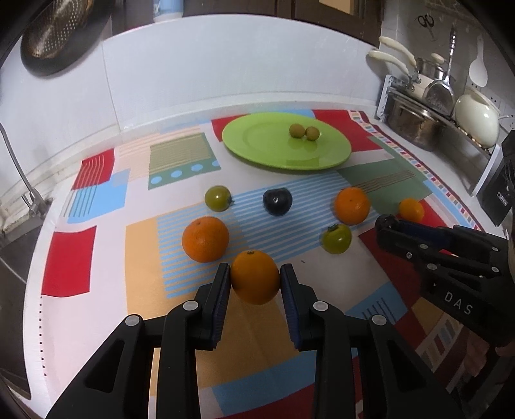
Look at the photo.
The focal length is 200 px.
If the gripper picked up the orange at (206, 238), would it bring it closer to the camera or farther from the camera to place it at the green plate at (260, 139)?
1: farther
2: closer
1: farther
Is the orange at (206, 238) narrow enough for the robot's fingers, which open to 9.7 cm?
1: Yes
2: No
1: Yes
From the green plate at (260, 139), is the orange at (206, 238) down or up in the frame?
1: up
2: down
2: down
